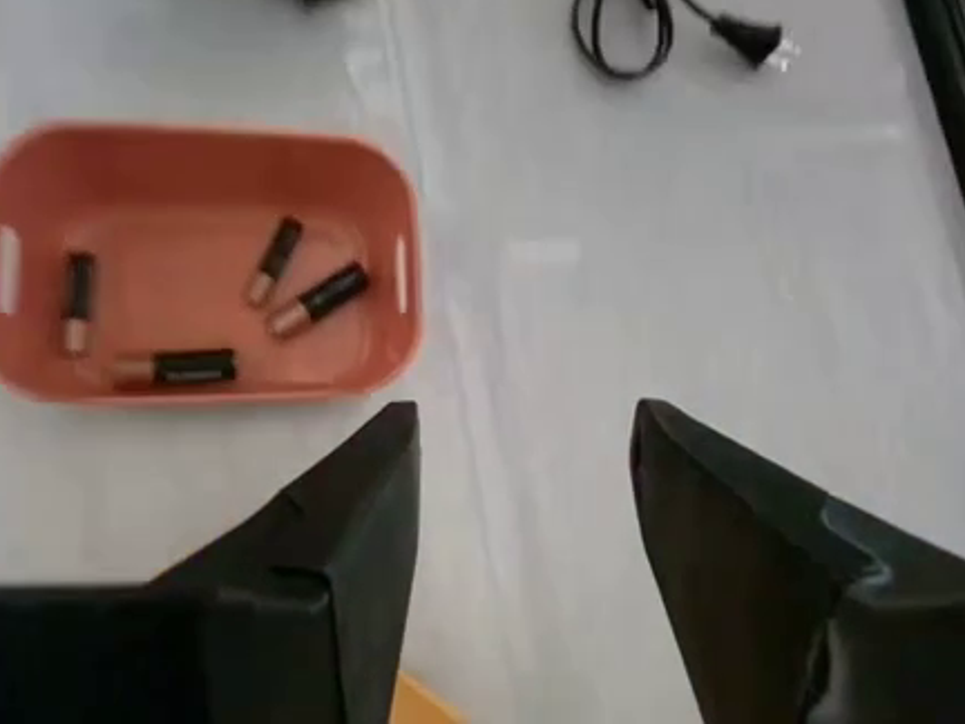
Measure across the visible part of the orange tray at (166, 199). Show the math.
Actual span: about 11.0 cm
Edge pixels: (194, 402), (204, 129)
Apparent span = sqrt((204 - 194)^2 + (402 - 129)^2) = 273 px
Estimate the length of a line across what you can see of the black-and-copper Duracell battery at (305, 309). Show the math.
Actual span: about 4.8 cm
Edge pixels: (271, 332), (365, 271)
Apparent span = sqrt((365 - 271)^2 + (332 - 271)^2) = 112 px
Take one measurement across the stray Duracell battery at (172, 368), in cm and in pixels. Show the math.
Actual span: about 4.7 cm
Edge pixels: (112, 371), (235, 365)
Apparent span = sqrt((235 - 112)^2 + (371 - 365)^2) = 123 px
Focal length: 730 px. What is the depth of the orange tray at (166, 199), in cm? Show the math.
Depth = focal length * actual span / apparent span = 730 * 11.0 / 273 = 29.4 cm
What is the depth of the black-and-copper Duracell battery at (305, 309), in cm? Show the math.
Depth = focal length * actual span / apparent span = 730 * 4.8 / 112 = 31.3 cm
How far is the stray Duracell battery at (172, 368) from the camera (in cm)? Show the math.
Depth = focal length * actual span / apparent span = 730 * 4.7 / 123 = 27.9 cm
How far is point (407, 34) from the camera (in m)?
0.374
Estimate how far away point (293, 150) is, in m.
0.290
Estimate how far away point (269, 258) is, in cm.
31.5
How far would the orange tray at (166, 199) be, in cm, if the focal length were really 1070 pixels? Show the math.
Depth = focal length * actual span / apparent span = 1070 * 11.0 / 273 = 43.1 cm
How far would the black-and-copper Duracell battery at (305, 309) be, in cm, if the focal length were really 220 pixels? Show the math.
Depth = focal length * actual span / apparent span = 220 * 4.8 / 112 = 9.4 cm
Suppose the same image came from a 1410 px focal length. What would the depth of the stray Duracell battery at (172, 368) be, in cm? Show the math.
Depth = focal length * actual span / apparent span = 1410 * 4.7 / 123 = 53.9 cm
